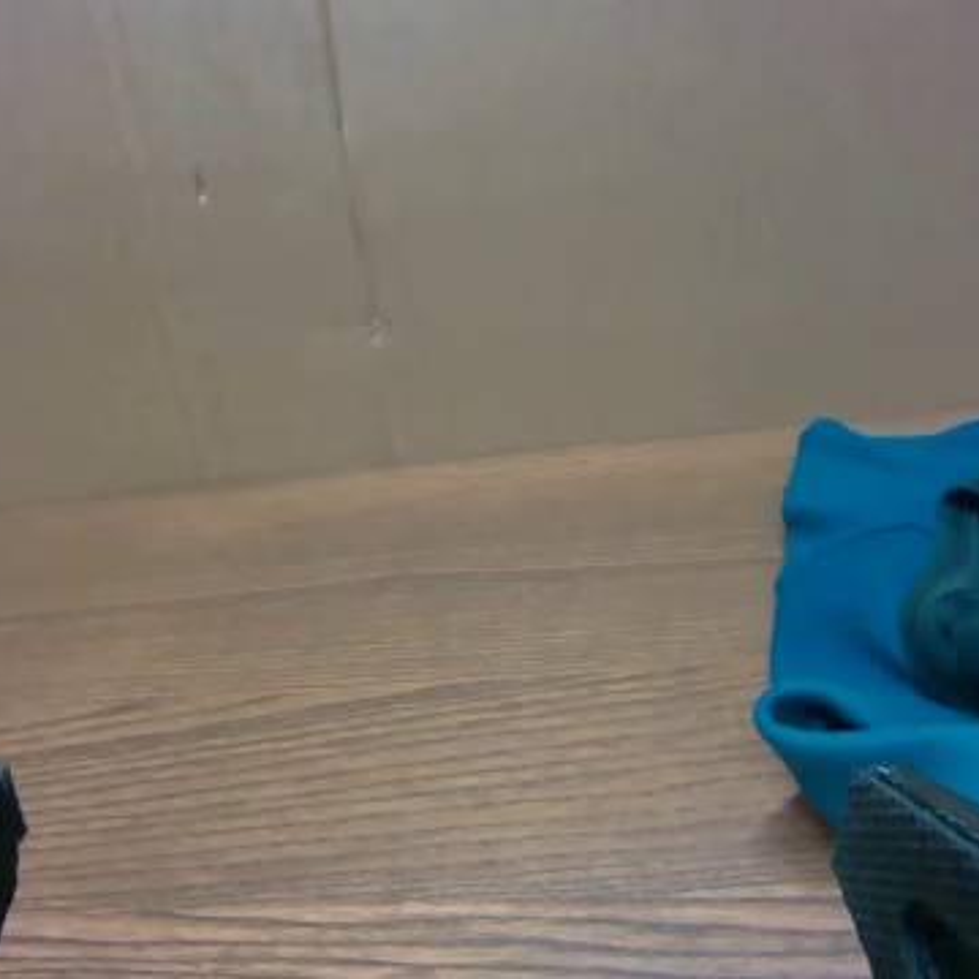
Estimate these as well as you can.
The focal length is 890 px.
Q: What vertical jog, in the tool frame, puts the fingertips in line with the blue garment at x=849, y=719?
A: The gripper's vertical error to the blue garment at x=849, y=719, expressed in its own frame, is 12.6 cm down.
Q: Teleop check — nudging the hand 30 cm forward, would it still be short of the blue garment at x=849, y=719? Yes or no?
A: no
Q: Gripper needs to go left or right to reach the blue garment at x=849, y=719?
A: The blue garment at x=849, y=719 is positioned to the gripper's right.
